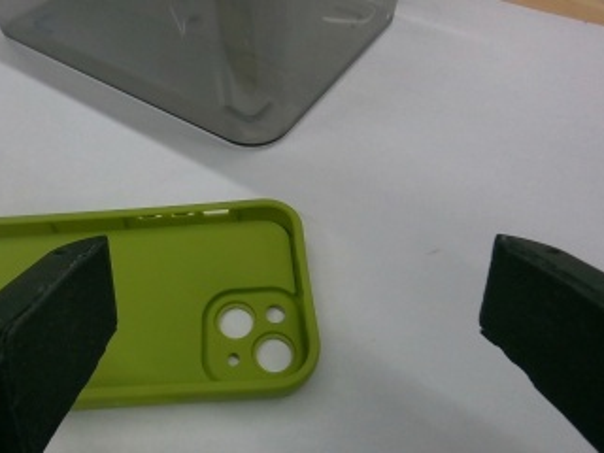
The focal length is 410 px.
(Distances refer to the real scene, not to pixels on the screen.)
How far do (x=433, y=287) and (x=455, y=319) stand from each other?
1.4 centimetres

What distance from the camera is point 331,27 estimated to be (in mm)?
194

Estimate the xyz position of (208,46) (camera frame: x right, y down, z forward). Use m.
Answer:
(-0.038, -0.073, 0.162)

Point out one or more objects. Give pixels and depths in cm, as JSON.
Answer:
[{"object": "case", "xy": [146, 293], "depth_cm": 15.5}]

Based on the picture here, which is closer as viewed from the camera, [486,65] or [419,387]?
[419,387]

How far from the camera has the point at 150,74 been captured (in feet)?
0.643

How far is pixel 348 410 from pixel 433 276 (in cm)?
6.2

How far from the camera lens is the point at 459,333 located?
15.3 cm

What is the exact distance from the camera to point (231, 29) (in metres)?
0.152

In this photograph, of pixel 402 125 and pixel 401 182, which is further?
pixel 402 125

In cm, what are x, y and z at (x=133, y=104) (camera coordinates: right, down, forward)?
(-9.3, -6.7, 21.8)

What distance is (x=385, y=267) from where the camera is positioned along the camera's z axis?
168mm

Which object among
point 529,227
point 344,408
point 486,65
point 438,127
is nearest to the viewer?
point 344,408

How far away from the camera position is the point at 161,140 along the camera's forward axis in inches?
8.00

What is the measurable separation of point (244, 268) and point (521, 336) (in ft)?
0.352

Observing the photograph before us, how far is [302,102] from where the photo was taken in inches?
8.13

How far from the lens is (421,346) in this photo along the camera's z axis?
149mm
